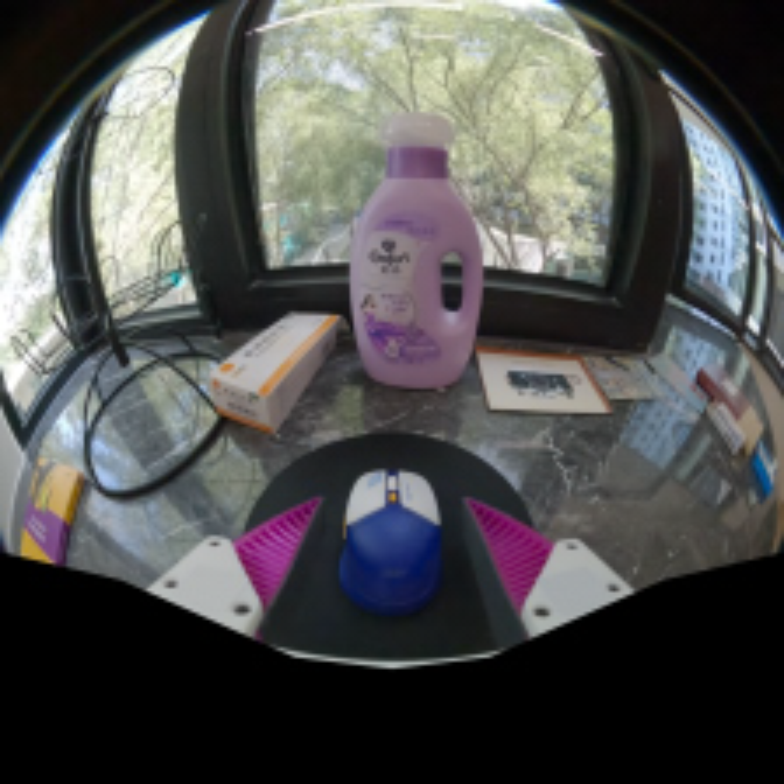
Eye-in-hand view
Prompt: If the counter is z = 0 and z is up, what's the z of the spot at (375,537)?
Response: Roughly 48 millimeters.

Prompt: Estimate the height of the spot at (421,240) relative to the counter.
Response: Roughly 157 millimeters.

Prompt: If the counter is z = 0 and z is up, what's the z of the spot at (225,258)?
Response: Roughly 129 millimeters.

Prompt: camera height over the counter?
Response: Roughly 209 millimeters.

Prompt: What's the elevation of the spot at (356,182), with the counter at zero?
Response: Roughly 208 millimeters.

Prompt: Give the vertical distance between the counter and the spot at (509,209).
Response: Roughly 179 millimeters.

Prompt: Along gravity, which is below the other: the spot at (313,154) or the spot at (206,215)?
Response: The spot at (206,215).

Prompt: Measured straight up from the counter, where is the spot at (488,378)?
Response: Roughly 0 millimeters.

